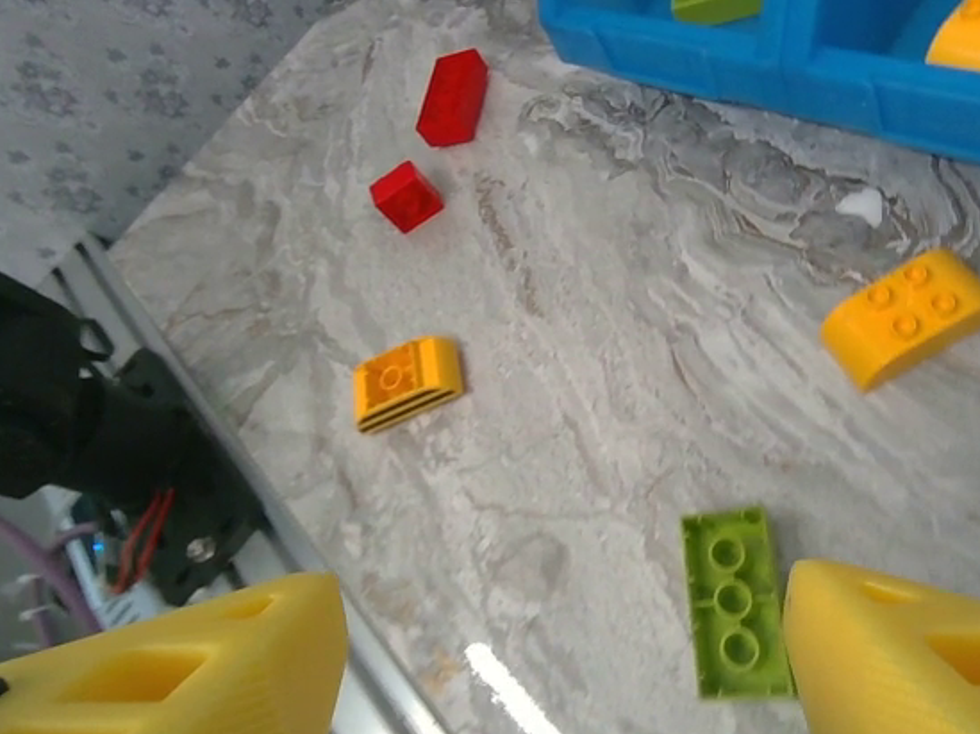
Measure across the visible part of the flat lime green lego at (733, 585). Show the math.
True span ≈ 6.3 cm
Edge pixels: (724, 511), (747, 699)
Span in pixels = √((747 − 724)² + (699 − 511)²) = 189 px
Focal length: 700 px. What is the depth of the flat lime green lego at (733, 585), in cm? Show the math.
Distance from the camera = focal length × true span / span in pixels = 700 × 6.3 / 189 = 23.3 cm
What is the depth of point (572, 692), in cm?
27.5
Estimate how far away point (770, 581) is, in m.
0.244
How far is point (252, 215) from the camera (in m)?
0.524
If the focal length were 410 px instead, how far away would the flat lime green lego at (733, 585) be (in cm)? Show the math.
Distance from the camera = focal length × true span / span in pixels = 410 × 6.3 / 189 = 13.7 cm
